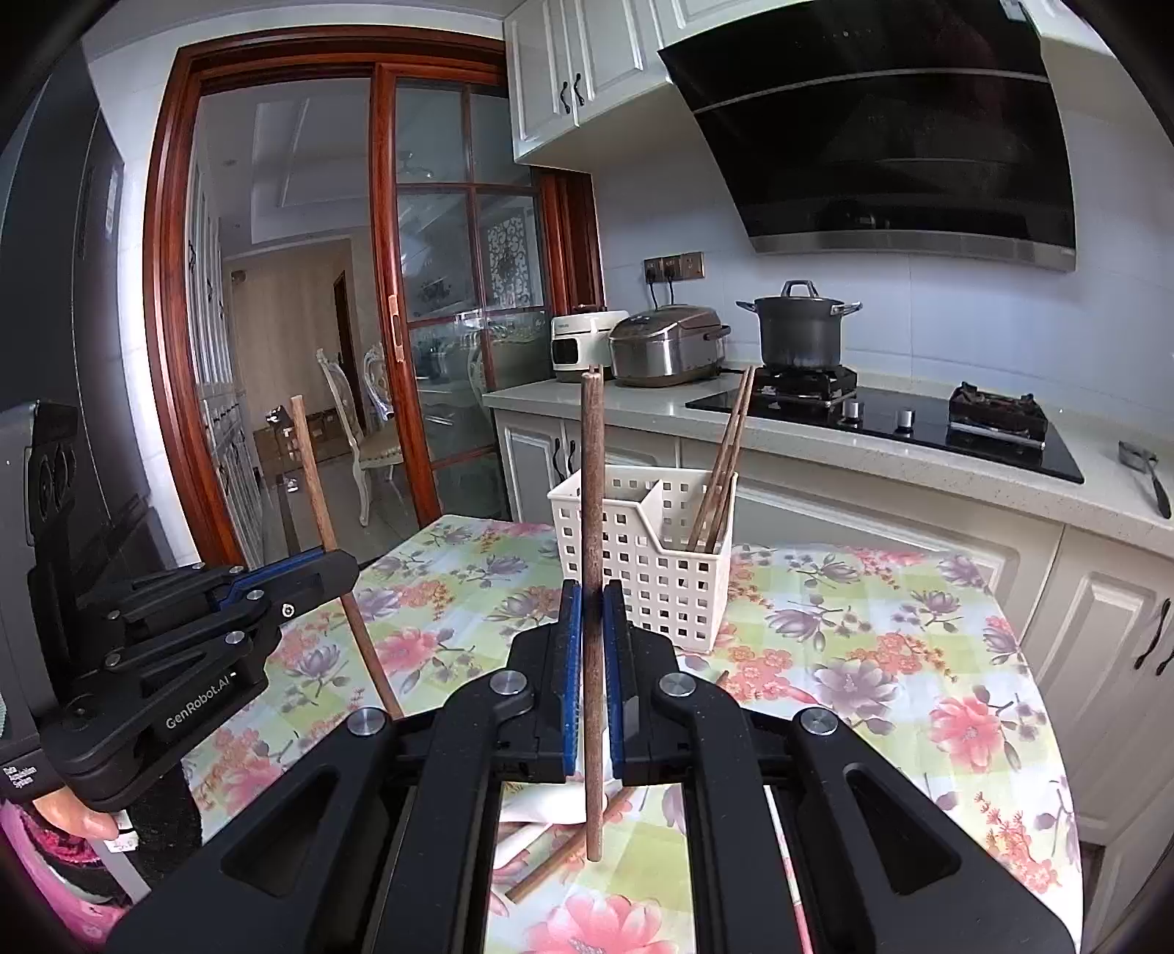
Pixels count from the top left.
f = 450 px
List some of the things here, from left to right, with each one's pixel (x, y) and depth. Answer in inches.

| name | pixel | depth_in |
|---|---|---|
| white chair | [374, 367] | 123.7 |
| white chair | [380, 449] | 98.8 |
| white kitchen appliance | [580, 341] | 53.1 |
| silver rice cooker | [669, 345] | 44.7 |
| white plastic basket | [671, 591] | 14.4 |
| black cooking pot | [803, 332] | 32.4 |

